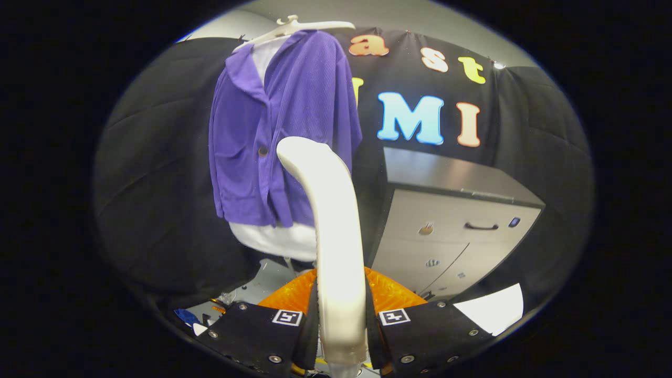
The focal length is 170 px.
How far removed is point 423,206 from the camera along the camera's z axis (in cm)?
32.3

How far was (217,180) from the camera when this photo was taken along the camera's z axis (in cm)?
40.1

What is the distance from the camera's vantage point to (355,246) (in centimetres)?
11.4

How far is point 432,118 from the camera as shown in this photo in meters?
0.72

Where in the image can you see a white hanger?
[299, 26]

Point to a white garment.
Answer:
[278, 239]

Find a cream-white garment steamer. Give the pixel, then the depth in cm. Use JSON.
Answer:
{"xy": [331, 220], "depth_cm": 12.0}

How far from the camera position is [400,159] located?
18.93 inches

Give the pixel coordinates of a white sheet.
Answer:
[493, 310]

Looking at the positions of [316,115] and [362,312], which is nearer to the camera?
[362,312]

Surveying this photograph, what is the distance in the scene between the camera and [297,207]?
0.38 m

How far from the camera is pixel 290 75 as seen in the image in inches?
10.03

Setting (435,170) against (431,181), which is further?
(435,170)

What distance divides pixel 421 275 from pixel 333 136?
529 mm

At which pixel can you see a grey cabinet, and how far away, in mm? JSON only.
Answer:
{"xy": [452, 231], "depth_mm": 345}

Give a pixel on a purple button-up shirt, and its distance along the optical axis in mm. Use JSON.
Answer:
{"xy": [278, 131], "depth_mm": 300}

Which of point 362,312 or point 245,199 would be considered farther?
point 245,199

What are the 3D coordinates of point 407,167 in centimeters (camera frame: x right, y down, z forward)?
(17.3, -8.5, 41.9)

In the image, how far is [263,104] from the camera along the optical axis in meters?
0.28

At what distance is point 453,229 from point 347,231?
352mm

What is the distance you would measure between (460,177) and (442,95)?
0.68m

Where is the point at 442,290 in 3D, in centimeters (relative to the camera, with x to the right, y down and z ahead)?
(41.5, 44.2, 50.8)

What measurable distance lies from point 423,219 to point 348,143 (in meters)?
0.25
